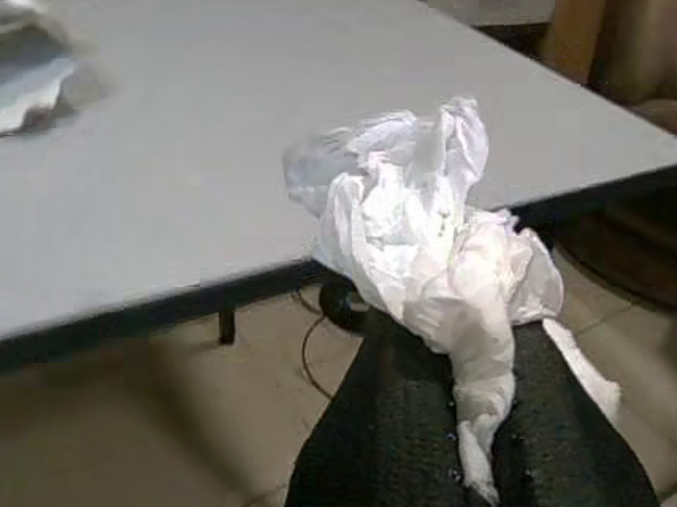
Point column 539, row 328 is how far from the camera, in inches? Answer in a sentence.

From where the picture was taken, point column 539, row 328 is about 3.1 in away.

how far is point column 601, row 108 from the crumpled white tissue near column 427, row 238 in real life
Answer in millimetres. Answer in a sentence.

A straight line from the crumpled white tissue near column 427, row 238 to point column 601, row 108 would be 397 mm long.

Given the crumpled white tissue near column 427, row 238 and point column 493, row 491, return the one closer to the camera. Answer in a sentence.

Checking the crumpled white tissue near column 427, row 238 against point column 493, row 491, the one with less depth is point column 493, row 491.

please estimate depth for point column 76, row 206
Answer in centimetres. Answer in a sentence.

Relative to the camera, point column 76, row 206 sits at a depth of 26.3 cm.

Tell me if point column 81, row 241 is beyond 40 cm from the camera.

No.

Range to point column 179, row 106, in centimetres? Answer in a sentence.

Point column 179, row 106 appears at a camera distance of 34.2 cm.

